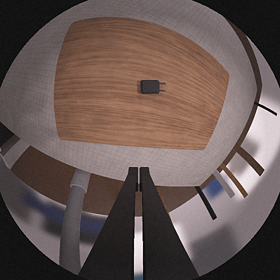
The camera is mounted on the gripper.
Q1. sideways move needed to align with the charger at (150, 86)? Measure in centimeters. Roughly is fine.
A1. 3 centimeters right

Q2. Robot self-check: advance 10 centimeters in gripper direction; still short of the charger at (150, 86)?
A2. Yes

